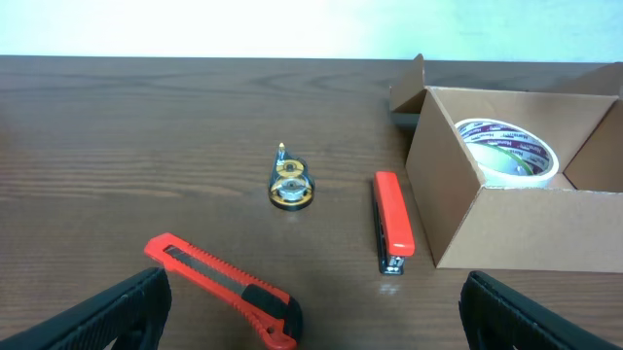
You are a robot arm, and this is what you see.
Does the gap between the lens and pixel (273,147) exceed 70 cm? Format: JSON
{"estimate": false}
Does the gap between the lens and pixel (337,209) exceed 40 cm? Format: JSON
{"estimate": false}
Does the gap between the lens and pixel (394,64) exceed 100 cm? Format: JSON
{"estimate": false}
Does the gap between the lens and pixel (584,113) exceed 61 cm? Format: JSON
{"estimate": false}
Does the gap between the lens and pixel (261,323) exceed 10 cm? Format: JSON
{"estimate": true}
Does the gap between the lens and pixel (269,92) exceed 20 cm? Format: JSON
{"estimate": true}
